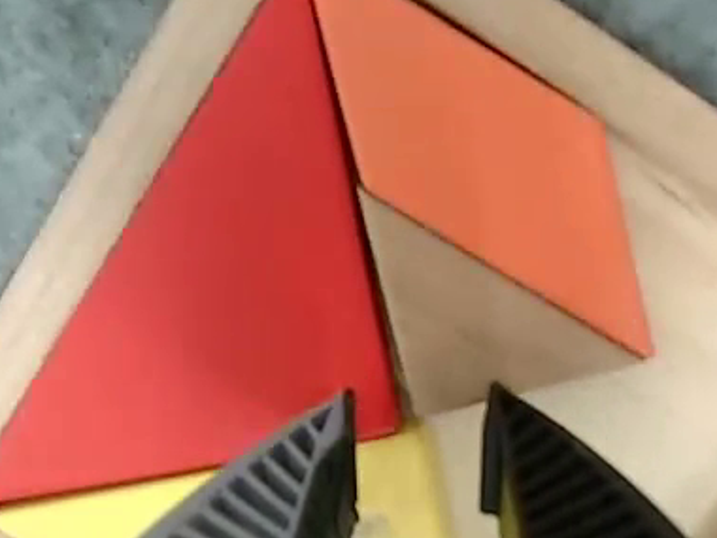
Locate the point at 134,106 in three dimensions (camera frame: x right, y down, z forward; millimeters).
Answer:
(-34, -25, 134)

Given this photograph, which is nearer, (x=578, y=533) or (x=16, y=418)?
(x=578, y=533)

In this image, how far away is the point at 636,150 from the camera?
0.128 metres

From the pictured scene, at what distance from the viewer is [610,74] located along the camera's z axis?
0.126 metres

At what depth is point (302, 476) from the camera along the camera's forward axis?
0.106 m

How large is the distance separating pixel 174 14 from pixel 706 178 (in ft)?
0.270

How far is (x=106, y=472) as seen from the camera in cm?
14.2

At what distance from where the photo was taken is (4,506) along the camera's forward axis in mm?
148

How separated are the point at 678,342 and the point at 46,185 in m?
0.104

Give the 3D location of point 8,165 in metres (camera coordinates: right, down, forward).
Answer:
(-0.054, -0.016, 0.140)

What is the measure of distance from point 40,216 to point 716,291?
0.108 m

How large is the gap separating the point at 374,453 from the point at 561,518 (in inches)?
1.85

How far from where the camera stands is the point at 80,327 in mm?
139

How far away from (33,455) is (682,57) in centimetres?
11.9

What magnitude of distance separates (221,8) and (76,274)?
47 millimetres

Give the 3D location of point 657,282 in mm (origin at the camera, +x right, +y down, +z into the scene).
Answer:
(48, 2, 134)

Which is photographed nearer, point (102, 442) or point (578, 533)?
point (578, 533)

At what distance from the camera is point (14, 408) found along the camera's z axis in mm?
143

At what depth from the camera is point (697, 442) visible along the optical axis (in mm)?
138

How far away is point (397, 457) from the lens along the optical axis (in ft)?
0.451

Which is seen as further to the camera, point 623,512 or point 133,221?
point 133,221
